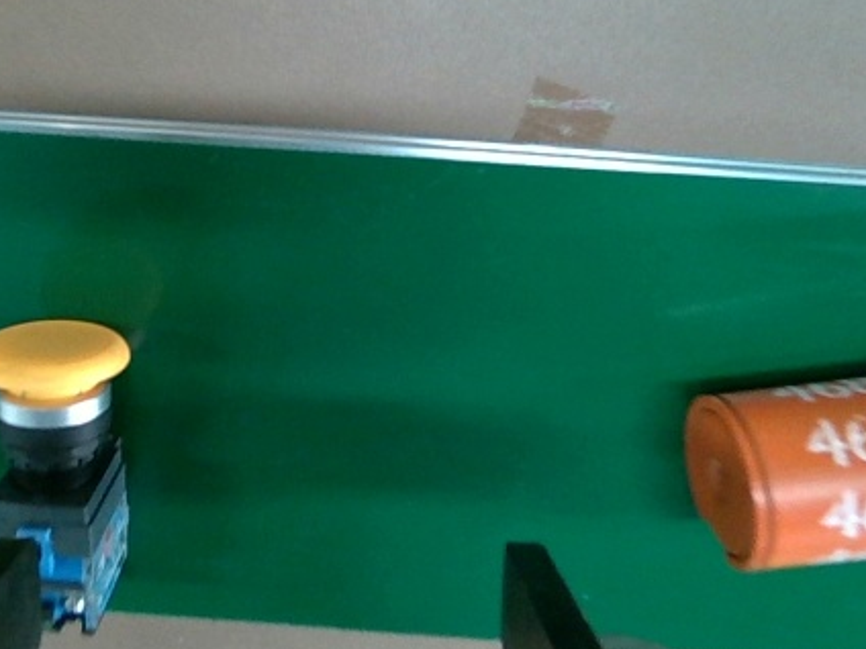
Query: For the next grasp on the orange cylinder, shift left or shift right?
Result: Right.
Query: Compute the up-down displacement of the orange cylinder from the gripper's pointing axis in the end effector's frame.
Result: 0.009 metres up.
Query: How far in the gripper's pointing direction does the orange cylinder lie beyond the fingertips?
Result: Around 0.028 metres.
